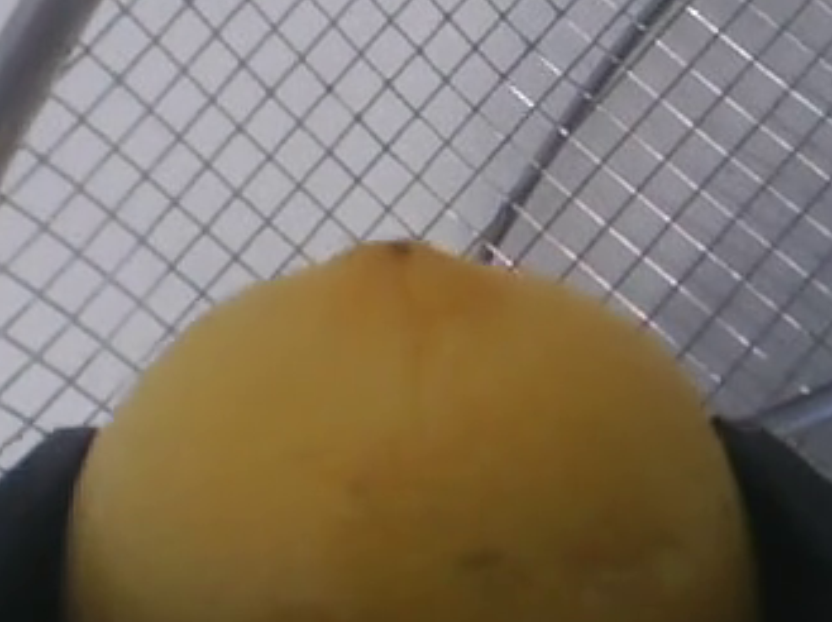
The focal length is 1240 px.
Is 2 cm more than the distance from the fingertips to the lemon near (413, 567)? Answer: No.
